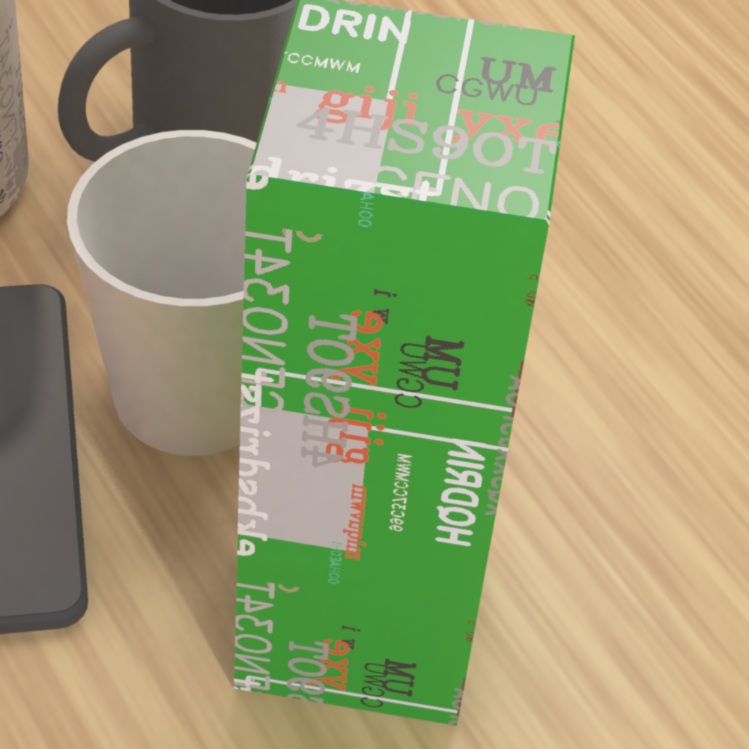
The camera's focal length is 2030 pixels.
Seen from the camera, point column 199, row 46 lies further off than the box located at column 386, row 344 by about 8.2 inches.
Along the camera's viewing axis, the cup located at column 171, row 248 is 26.9 inches out.
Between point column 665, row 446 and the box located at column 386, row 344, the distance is 8.9 inches.
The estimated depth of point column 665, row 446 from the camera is 27.4 inches.
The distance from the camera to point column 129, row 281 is 26.8 inches.
